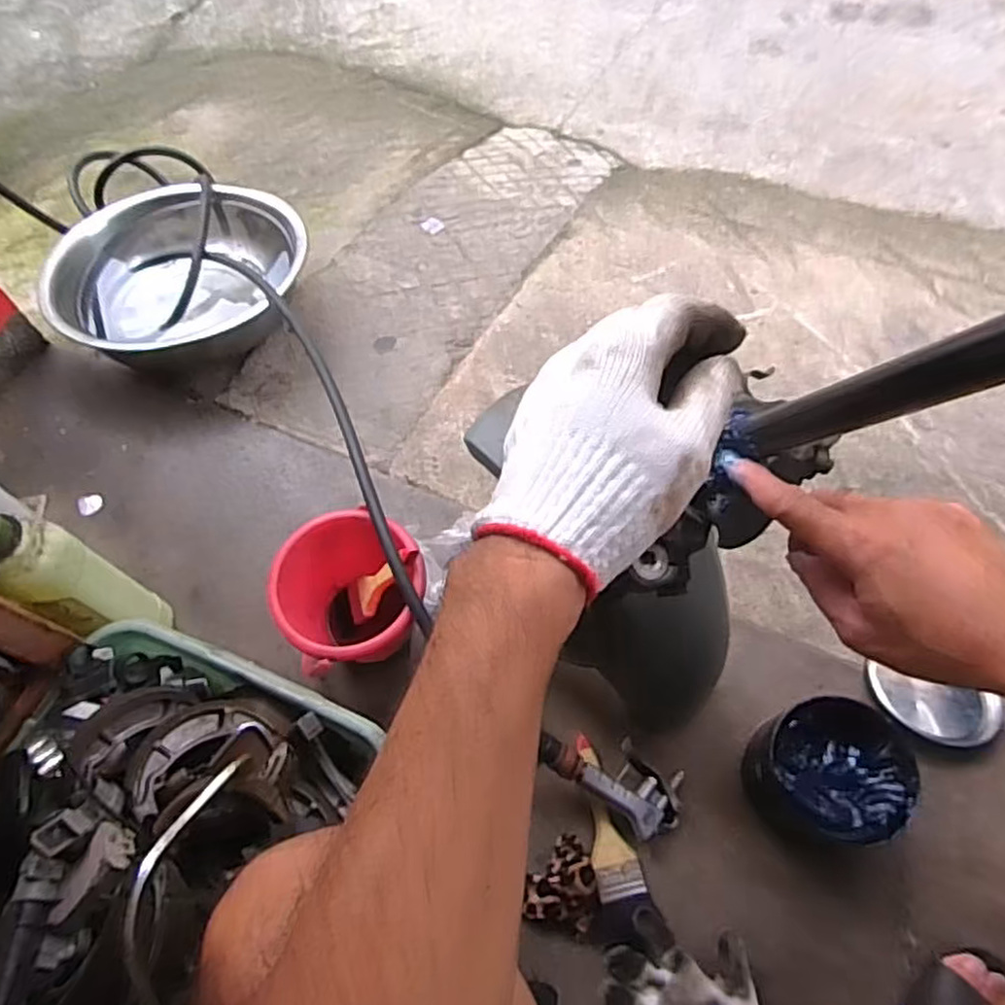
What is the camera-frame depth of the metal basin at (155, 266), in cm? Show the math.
Opposite edges: (41, 273), (301, 273)
Real span across the line of sight: about 36.5 cm
Apparent span = 301 - 41 = 260 px
Focal length: about 700 px
Distance from the camera = focal length * real span / apparent span = 700 * 36.5 / 260 = 98.3 cm
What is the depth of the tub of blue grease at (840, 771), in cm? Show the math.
Opposite edges: (740, 771), (919, 771)
Real span across the line of sight: about 16.5 cm
Apparent span = 919 - 740 = 179 px
Distance from the camera = focal length * real span / apparent span = 700 * 16.5 / 179 = 64.5 cm
